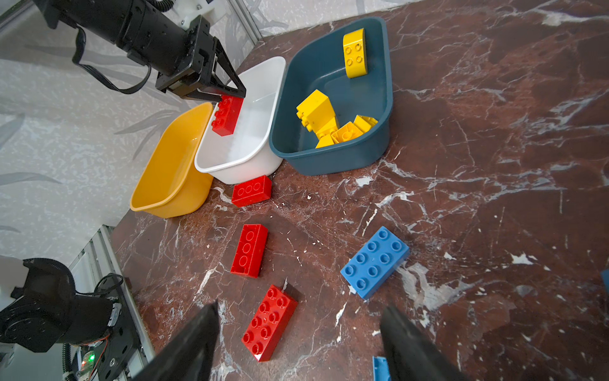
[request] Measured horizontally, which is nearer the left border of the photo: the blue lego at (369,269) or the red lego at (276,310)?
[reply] the red lego
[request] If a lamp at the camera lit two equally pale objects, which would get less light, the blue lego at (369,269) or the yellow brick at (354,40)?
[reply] the yellow brick
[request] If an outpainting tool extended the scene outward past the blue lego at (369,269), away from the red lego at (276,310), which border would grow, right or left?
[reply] right
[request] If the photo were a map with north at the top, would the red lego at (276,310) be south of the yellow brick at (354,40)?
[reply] yes
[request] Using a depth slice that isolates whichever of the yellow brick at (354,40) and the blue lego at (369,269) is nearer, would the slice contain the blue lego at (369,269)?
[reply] yes
